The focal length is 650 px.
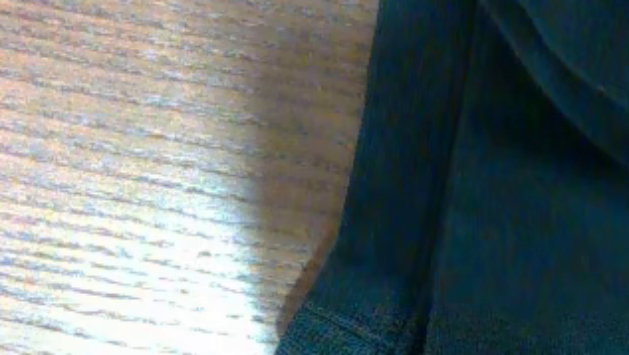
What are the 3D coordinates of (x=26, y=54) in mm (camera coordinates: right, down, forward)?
(-51, -22, 131)

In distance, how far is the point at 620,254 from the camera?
0.116 m

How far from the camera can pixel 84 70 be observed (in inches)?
5.12

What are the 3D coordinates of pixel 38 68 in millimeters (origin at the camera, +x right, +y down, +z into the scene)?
(-49, -20, 131)

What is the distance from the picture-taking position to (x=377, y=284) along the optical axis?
4.90 inches

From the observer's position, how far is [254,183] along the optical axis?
0.129m

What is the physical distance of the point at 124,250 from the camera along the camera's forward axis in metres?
0.133

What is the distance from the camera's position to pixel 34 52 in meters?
0.131

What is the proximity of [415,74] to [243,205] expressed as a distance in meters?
0.042

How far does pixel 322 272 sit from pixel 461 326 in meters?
0.029

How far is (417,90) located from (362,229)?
0.029m

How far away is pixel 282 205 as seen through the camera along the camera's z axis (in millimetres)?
129

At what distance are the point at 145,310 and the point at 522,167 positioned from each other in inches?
3.11

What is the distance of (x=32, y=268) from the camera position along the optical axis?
0.136 meters

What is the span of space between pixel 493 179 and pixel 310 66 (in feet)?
0.133

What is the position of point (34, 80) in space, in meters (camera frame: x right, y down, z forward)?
(-0.050, -0.018, 0.132)

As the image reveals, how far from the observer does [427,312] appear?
0.122 meters
